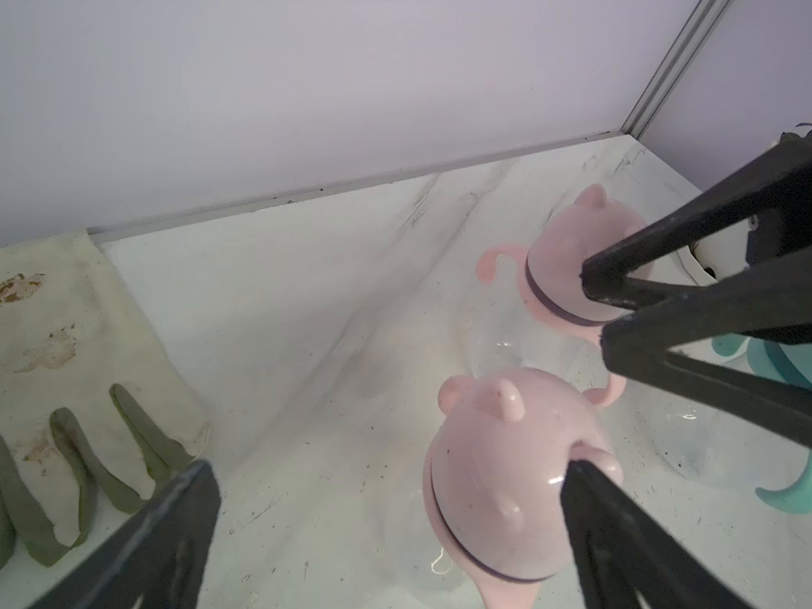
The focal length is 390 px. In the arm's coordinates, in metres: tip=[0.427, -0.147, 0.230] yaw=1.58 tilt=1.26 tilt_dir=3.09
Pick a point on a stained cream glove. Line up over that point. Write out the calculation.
Stained cream glove: pixel (58, 404)
Where the gripper would land: (340, 601)
Error right in the image ≈ -0.208 m
Error up in the image ≈ 0.096 m
Image right, in the arm's axes = (cos(yaw), sin(yaw)) = (cos(1.58), sin(1.58)) = (-0.009, 1.000)
Image up, in the arm's axes = (-sin(yaw), cos(yaw)) = (-1.000, -0.009)
Move = error right × image right + error up × image up = -0.208 × (-0.009, 1.000) + 0.096 × (-1.000, -0.009) = (-0.094, -0.209) m
Target = tip + move = (0.427, -0.147) + (-0.094, -0.209) = (0.333, -0.356) m
Distance to move = √((-0.094)² + (-0.209)²) = 0.229 m
Lined up before the move (within 0.02 m)? 0.229 ≥ 0.02, so no
